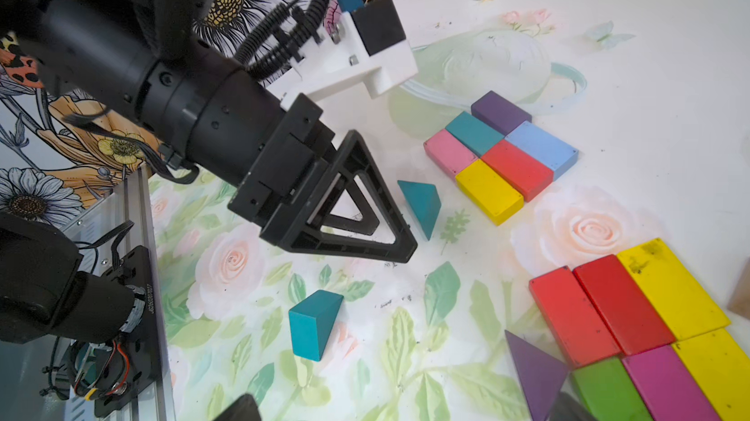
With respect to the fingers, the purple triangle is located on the right.
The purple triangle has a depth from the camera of 18 cm.
